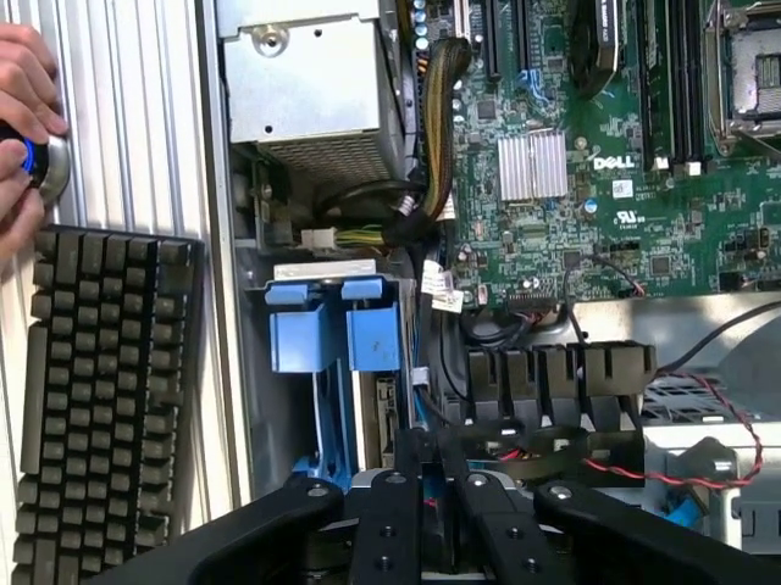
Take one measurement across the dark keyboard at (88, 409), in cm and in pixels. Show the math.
Actual size ≈ 12.3 cm
Edge pixels: (25, 405), (185, 416)
Size in pixels = √((185 - 25)² + (416 - 405)²) = 160 px
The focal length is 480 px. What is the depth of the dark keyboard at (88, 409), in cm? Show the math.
Distance = focal length · actual size / size in pixels = 480 · 12.3 / 160 = 36.9 cm
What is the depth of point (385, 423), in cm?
21.5
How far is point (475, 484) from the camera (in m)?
0.107
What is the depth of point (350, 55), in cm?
19.2
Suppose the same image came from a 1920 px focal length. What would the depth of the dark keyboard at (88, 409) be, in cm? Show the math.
Distance = focal length · actual size / size in pixels = 1920 · 12.3 / 160 = 147.6 cm
